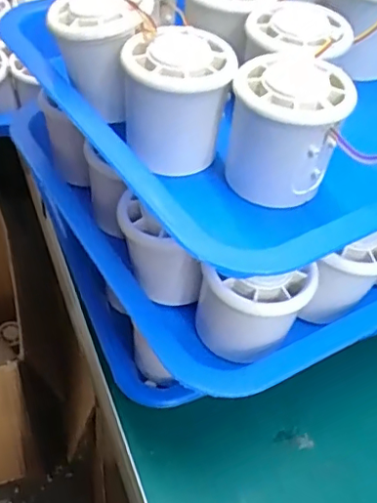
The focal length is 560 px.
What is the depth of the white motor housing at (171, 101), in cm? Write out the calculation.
Edges: (179, 25), (179, 177)
Real size ≈ 8.2 cm
Size in pixels = 177 − 25 = 152 px
Distance = focal length × real size ÷ size in pixels = 560 × 8.2 ÷ 152 = 30.2 cm
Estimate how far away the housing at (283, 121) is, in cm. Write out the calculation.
Edges: (290, 51), (290, 208)
Real size ≈ 8.0 cm
Size in pixels = 208 − 51 = 157 px
Distance = focal length × real size ÷ size in pixels = 560 × 8.0 ÷ 157 = 28.5 cm
